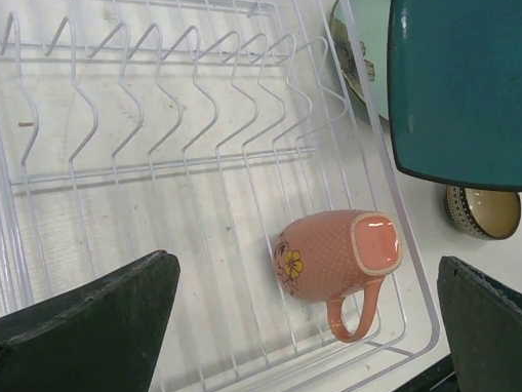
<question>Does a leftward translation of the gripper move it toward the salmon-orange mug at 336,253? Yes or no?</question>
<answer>No</answer>
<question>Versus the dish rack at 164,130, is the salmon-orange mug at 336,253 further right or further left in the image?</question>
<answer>Right</answer>
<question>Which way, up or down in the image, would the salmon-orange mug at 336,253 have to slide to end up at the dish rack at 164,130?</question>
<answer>Up</answer>
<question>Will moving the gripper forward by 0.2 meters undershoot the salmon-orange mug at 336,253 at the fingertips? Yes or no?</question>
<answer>No</answer>
